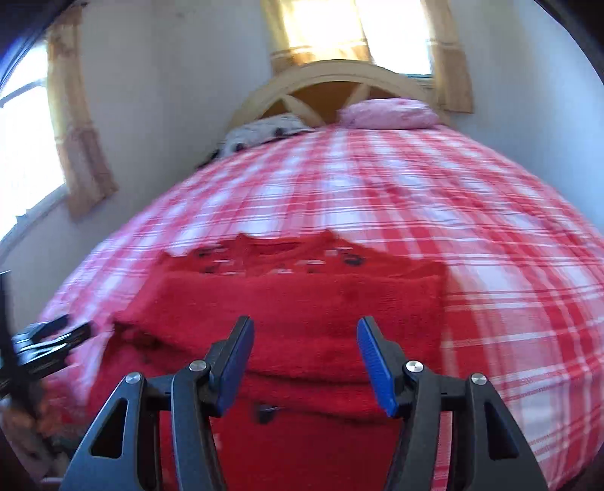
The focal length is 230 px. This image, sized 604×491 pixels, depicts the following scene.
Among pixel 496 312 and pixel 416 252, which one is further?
pixel 416 252

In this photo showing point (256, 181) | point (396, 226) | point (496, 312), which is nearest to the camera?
point (496, 312)

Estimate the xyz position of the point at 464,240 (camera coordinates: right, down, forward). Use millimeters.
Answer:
(214, -27, 260)

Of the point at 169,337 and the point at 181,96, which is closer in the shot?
the point at 169,337

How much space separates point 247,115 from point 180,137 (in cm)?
68.5

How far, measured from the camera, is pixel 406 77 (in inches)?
46.69

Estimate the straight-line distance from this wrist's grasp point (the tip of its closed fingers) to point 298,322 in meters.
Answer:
0.07

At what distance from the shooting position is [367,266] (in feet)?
0.82

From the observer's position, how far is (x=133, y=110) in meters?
1.19

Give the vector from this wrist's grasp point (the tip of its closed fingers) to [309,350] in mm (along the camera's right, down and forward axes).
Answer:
(3, 33, 42)

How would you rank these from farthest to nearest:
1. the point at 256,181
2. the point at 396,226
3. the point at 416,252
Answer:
the point at 256,181, the point at 396,226, the point at 416,252

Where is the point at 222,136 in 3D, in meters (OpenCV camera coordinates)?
(-0.717, -1.082, 1.729)

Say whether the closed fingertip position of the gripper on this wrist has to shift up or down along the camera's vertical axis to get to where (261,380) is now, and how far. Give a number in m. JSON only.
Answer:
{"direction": "down", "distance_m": 0.057}

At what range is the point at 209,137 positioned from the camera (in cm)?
174.0

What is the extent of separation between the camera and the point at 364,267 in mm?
248

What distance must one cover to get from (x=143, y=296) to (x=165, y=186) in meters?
1.83

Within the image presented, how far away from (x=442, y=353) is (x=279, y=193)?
1.540ft

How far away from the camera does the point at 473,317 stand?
16.7 centimetres

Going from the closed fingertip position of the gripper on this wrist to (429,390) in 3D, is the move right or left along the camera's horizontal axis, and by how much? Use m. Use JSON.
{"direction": "right", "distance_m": 0.039}

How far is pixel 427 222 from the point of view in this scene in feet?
1.03

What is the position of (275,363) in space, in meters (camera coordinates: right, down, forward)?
(-0.023, 0.079, 0.166)

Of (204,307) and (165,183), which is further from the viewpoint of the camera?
(165,183)

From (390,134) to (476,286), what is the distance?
99.9 centimetres

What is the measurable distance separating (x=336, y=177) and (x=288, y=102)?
1.41m

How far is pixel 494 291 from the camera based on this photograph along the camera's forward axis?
0.18 meters

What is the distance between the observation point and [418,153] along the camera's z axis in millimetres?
634

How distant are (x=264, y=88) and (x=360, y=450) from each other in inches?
79.48
